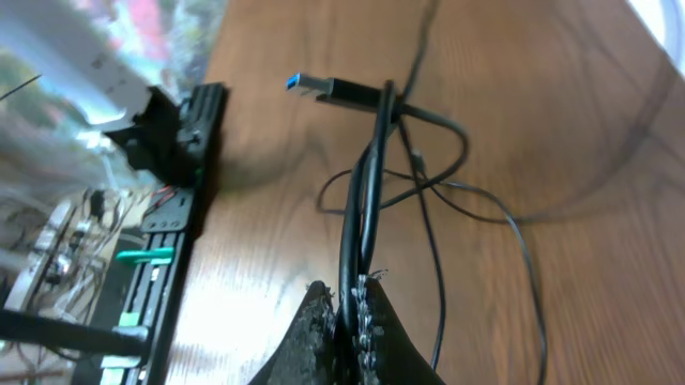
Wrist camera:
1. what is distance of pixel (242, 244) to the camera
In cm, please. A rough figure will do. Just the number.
49
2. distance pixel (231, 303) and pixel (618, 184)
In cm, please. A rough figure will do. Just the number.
53
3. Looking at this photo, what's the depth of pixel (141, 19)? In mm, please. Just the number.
939
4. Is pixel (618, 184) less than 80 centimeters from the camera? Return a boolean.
True
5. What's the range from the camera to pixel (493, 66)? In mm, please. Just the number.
589
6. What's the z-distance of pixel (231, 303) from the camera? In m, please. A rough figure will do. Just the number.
0.45
